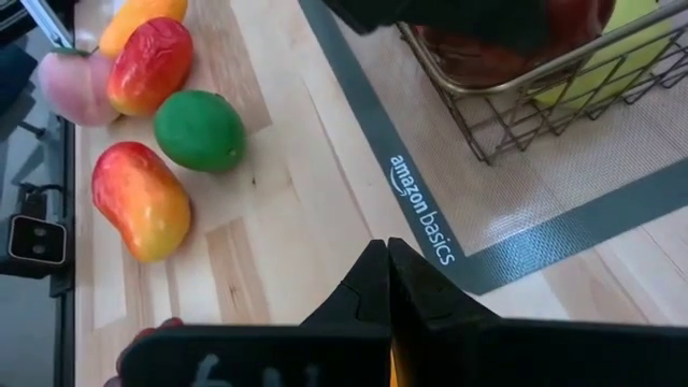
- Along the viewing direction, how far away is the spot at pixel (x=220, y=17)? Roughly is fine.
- The spot at pixel (x=220, y=17) sits about 16 in away.
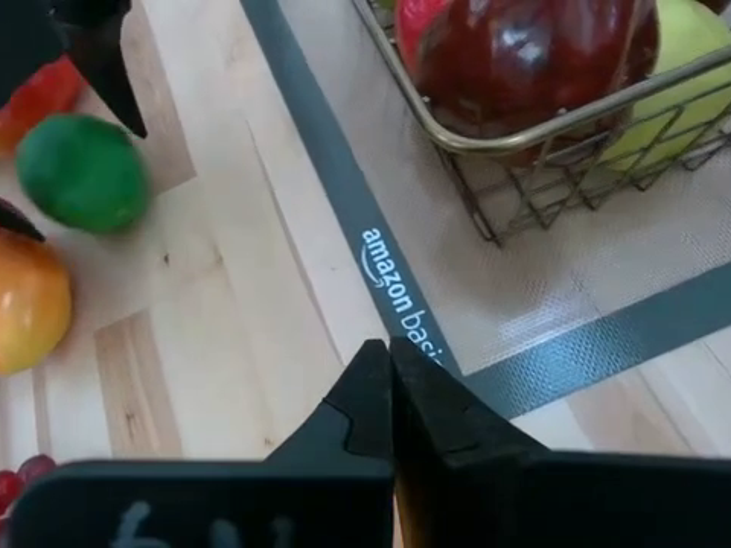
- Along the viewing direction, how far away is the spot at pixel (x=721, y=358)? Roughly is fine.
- The spot at pixel (x=721, y=358) sits about 9 in away.
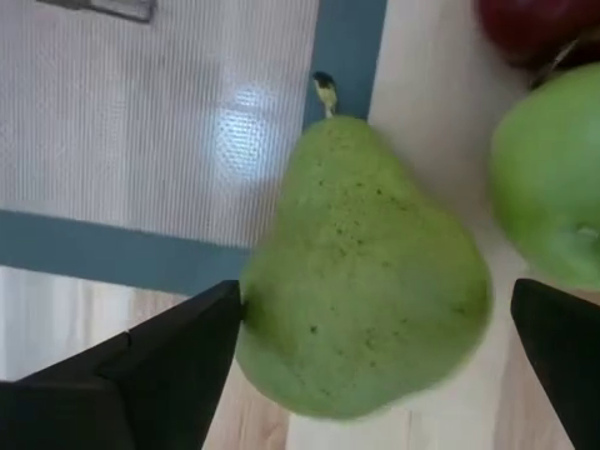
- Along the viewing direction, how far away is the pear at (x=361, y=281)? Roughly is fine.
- The pear at (x=361, y=281) sits about 4 in away.
